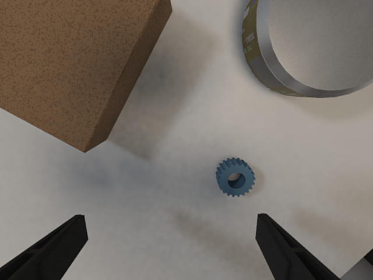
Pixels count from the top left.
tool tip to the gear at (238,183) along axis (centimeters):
4.1
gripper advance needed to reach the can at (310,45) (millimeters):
10
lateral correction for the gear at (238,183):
right
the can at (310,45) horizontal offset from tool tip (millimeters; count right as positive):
71
